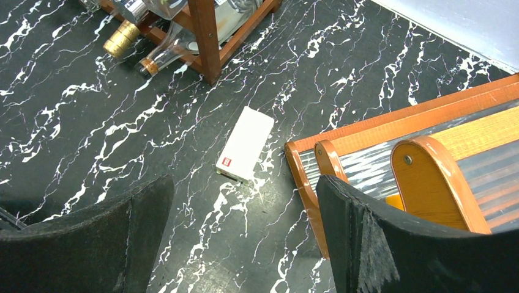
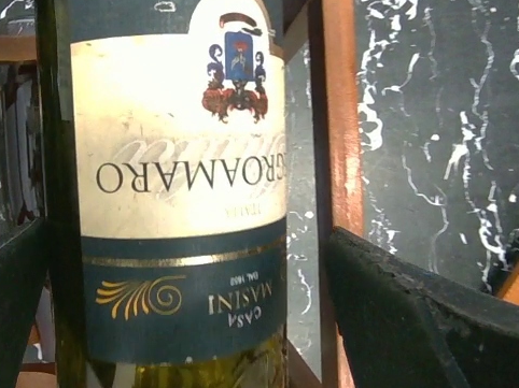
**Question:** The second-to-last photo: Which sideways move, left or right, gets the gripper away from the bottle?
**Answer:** right

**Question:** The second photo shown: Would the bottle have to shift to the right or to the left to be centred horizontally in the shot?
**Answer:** right

